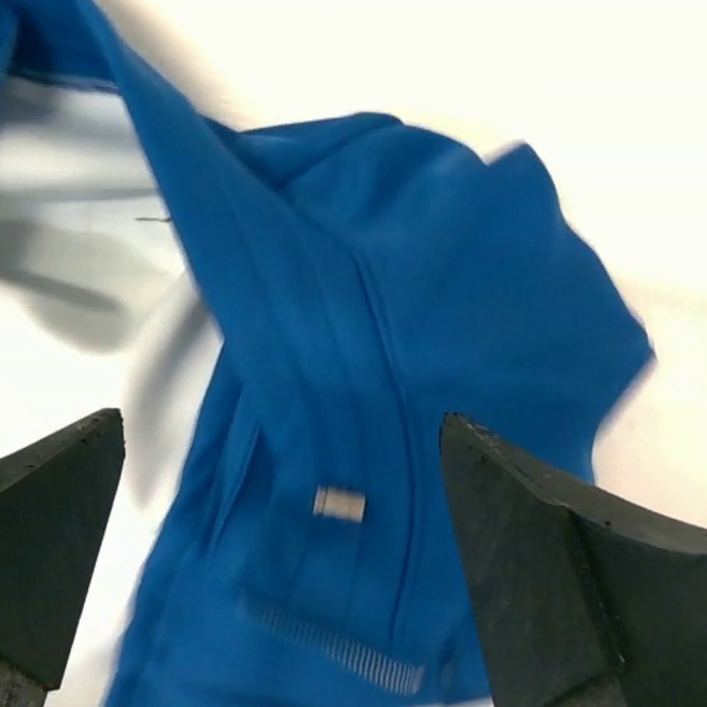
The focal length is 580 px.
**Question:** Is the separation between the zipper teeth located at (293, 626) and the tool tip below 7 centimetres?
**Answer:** No.

